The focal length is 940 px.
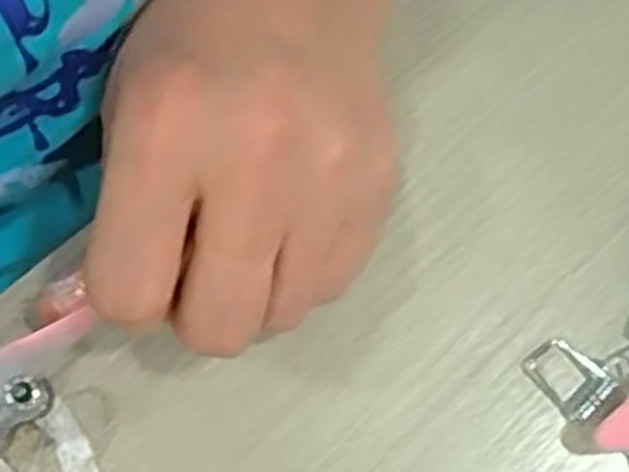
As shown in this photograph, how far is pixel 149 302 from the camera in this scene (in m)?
0.21

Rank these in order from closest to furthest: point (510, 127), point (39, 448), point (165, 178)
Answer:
point (165, 178) < point (39, 448) < point (510, 127)

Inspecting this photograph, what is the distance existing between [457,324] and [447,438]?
0.100ft

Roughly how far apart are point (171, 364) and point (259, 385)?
0.079 feet

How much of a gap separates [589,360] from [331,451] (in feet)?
0.24

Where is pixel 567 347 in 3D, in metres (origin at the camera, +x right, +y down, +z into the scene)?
(0.069, 0.030, 0.256)

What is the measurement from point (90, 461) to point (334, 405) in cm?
6.4

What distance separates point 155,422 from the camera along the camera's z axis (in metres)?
0.25

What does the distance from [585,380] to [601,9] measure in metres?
0.12

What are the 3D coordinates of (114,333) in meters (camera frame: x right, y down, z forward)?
(-0.053, 0.026, 0.257)

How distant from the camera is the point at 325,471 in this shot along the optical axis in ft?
0.82

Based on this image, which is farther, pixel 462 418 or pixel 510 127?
pixel 510 127

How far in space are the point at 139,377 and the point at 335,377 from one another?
52mm

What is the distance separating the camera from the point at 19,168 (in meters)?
0.27

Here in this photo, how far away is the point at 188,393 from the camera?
254mm

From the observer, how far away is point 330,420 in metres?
0.25

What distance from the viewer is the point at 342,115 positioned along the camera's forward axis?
0.23 m

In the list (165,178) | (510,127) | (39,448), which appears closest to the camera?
(165,178)

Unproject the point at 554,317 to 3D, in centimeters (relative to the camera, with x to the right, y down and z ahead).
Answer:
(6.7, 2.3, 26.0)

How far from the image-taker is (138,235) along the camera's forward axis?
20.6 cm

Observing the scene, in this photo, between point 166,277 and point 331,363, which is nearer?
point 166,277

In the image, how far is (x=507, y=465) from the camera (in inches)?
9.78

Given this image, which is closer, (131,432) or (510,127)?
(131,432)
